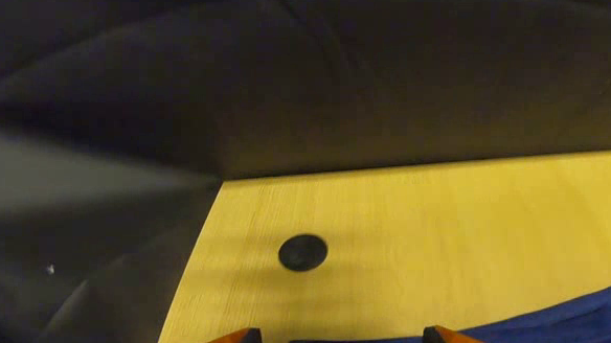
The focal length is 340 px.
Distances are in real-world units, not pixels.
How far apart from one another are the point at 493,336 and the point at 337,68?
0.288 m

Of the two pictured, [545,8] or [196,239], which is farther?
[196,239]

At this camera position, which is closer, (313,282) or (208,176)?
(313,282)

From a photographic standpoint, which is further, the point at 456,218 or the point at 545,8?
the point at 456,218

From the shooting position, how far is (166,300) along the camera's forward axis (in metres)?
0.334

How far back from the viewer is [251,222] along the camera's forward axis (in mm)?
399

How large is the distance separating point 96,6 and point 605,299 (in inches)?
21.25

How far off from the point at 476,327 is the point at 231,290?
0.240 meters

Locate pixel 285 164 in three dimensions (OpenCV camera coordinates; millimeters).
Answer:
(-24, -9, 397)

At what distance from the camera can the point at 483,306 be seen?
0.241 metres

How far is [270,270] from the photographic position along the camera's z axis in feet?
1.096

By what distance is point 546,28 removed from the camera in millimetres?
203

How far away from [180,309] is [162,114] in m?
0.232

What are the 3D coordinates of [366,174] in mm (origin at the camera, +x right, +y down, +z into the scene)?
(77, 4, 415)

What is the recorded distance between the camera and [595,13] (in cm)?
17.2

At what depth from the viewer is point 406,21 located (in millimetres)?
226

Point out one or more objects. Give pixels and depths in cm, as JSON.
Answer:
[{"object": "yellow wooden table", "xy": [466, 241], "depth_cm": 30.6}]

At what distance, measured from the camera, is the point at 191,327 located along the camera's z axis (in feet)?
0.951
